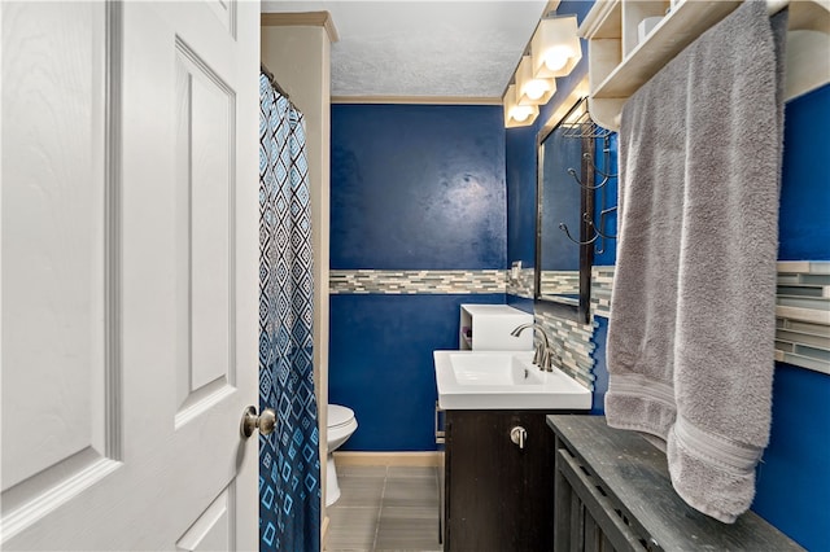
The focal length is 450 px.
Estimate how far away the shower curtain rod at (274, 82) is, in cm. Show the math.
Edges: (260, 64), (289, 98)
True size: about 14.9 cm
Apparent size = sqrt((289 - 260)^2 + (98 - 64)^2) = 45 px
Distance = focal length * true size / apparent size = 450 * 14.9 / 45 = 149.0 cm
